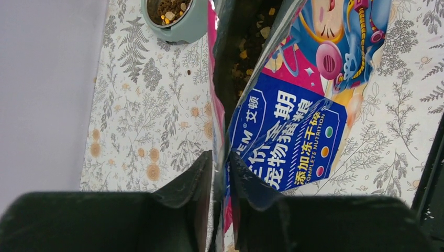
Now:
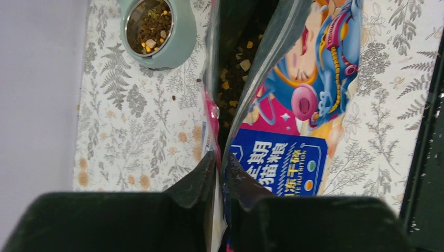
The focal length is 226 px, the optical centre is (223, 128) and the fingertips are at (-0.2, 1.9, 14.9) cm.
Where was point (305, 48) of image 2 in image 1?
[333, 4]
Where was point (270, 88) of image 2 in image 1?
[295, 38]
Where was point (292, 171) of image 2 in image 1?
[309, 134]
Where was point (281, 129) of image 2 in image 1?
[306, 84]
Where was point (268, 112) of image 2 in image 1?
[292, 63]
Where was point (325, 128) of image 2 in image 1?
[346, 94]
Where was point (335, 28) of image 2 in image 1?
out of view
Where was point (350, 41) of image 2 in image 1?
[379, 5]
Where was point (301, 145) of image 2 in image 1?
[322, 107]
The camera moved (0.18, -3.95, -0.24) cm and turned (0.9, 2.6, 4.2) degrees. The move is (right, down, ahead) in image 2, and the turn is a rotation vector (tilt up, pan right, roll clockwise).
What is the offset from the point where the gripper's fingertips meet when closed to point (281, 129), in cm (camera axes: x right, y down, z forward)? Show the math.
In image 1: (306, 84)
Lens distortion: small
Without the rotation = (306, 84) rotated by (-0.9, -2.6, -4.2) degrees = (291, 83)
Shift in y = 83 - 129 = -46 px
Pixels from centre = 83 - 128 = -45 px
Depth = (focal length × move down - pixels from centre × move ahead) / shift = (226 × (-3.95) - (-45) × (-0.24)) / (-46) = (-892.7 - 10.8) / (-46) = -903.5 / (-46) = 19.6 cm
Right of the camera = (x - centre x) × depth / focal length = (281 - 223) × 19.6 / 226 = 5.0 cm
Down from the camera = (y - centre y) × depth / focal length = (129 - 128) × 19.6 / 226 = 0.1 cm
From the fingertips = (right, down, depth) - fingertips = (5.0, 0.1, 19.6) - (-0.2, 1.9, 14.9) = (5.2, -1.8, 4.7) cm
Is that point where the fingertips would close? no
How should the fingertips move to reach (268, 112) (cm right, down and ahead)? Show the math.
In image 1: (292, 63)
Lens distortion: small
Without the rotation = (292, 63) rotated by (-0.9, -2.6, -4.2) degrees = (276, 63)
Shift in y = 63 - 112 = -49 px
Pixels from centre = 63 - 128 = -65 px
Depth = (focal length × move down - pixels from centre × move ahead) / shift = (226 × (-3.95) - (-65) × (-0.24)) / (-49) = (-892.7 - 15.6) / (-49) = -908.3 / (-49) = 18.5 cm
Right of the camera = (x - centre x) × depth / focal length = (268 - 223) × 18.5 / 226 = 3.7 cm
Down from the camera = (y - centre y) × depth / focal length = (112 - 128) × 18.5 / 226 = -1.3 cm
From the fingertips = (right, down, depth) - fingertips = (3.7, -1.3, 18.5) - (-0.2, 1.9, 14.9) = (3.9, -3.2, 3.6) cm
Is that point where the fingertips would close? no
